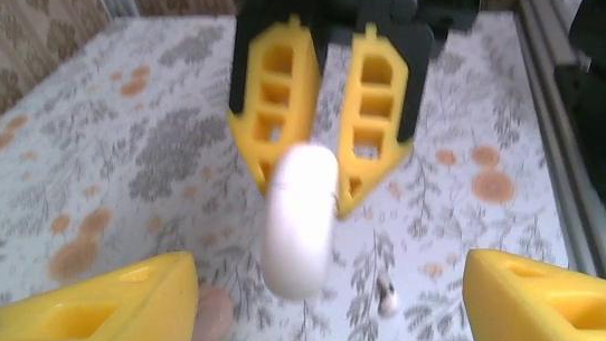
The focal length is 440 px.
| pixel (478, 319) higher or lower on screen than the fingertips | Lower. |
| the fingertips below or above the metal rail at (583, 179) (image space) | Below. |
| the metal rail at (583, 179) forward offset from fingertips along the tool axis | 26.7cm. |
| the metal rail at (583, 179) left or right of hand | Right. |
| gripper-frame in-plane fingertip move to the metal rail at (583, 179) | Right 24.1cm, down 16.2cm. |
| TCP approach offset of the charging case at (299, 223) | 2.3cm. |
